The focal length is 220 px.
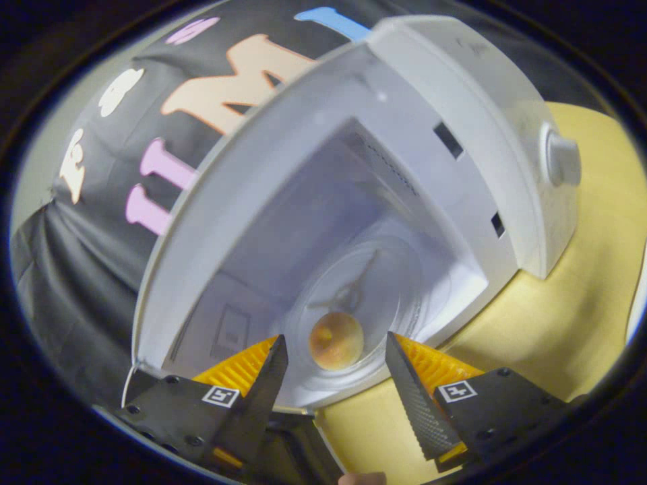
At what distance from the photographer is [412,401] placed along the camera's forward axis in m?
0.07

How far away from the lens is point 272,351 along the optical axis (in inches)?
4.64

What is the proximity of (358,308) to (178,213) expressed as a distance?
0.733 feet

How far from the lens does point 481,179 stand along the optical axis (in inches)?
3.88

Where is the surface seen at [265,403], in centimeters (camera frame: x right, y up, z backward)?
(-3.1, -9.1, -7.6)

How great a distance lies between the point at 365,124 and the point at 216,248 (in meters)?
0.10

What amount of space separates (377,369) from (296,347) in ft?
0.41

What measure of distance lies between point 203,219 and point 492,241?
0.611 ft

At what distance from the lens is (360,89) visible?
2.95 inches

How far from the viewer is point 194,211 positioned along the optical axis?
0.09 m

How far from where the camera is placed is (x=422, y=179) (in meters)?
0.10

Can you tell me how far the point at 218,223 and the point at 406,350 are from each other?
13.3 cm

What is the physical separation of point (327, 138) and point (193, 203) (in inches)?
2.79

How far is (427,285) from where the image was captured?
202 millimetres

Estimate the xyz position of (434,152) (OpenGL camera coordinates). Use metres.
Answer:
(0.056, 0.053, -0.091)

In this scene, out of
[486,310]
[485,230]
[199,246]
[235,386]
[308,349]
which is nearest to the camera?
[235,386]

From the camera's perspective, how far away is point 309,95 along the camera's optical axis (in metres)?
0.07

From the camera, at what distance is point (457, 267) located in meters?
0.18

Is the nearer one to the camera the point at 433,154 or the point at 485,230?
the point at 433,154

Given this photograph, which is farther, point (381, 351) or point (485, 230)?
point (381, 351)

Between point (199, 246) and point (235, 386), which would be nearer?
point (235, 386)

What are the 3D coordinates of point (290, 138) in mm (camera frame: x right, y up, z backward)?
(-15, 52, -84)

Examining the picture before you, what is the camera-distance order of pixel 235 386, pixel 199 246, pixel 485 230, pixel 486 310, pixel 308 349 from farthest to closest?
pixel 308 349, pixel 486 310, pixel 485 230, pixel 199 246, pixel 235 386
